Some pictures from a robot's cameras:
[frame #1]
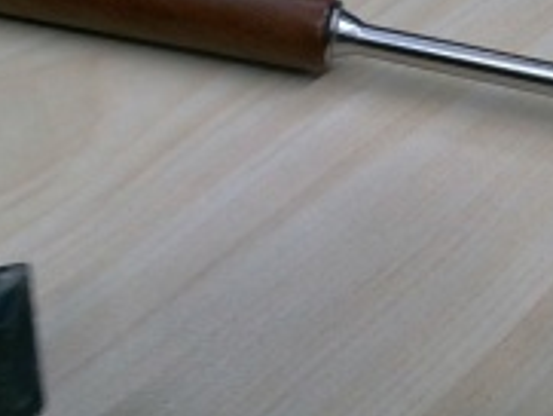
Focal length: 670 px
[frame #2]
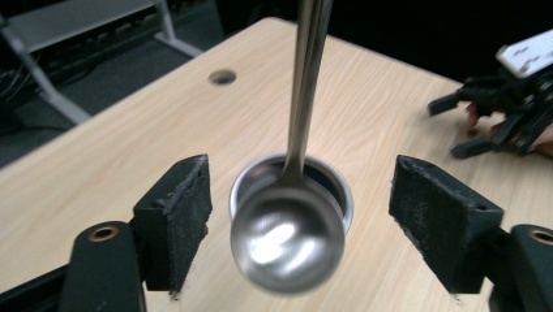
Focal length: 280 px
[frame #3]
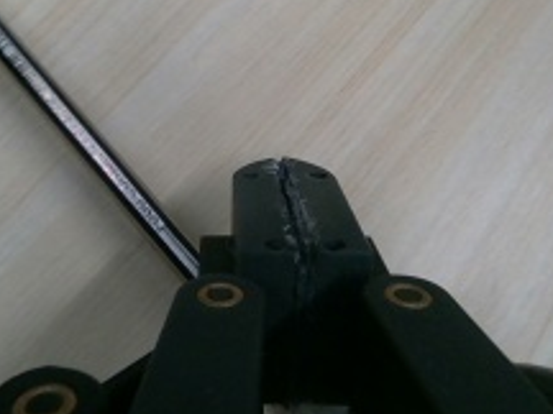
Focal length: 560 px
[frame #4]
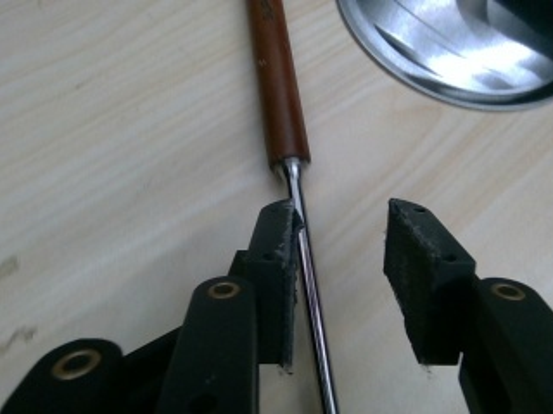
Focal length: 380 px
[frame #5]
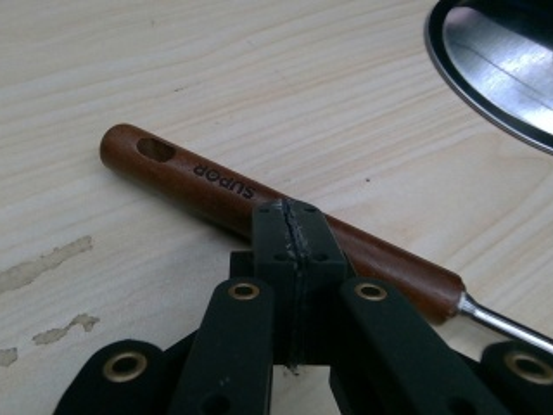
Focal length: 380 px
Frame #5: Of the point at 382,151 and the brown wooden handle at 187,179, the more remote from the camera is the point at 382,151.
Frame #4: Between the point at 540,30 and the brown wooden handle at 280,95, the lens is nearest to the brown wooden handle at 280,95.
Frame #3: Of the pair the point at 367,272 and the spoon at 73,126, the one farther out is the spoon at 73,126.
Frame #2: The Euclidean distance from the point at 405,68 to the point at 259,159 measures 36.0 cm.
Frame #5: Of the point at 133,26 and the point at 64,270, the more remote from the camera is the point at 133,26.
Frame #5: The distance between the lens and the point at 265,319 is 6.3 cm.
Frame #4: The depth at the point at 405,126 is 17.1 cm.
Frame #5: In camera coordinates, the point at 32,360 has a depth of 10.3 cm.
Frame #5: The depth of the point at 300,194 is 14.5 cm.
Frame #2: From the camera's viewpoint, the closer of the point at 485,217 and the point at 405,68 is the point at 485,217.
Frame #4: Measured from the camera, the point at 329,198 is 16.0 cm away.
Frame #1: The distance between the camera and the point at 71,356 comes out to 11.8 cm.
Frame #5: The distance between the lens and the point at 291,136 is 16.0 cm.
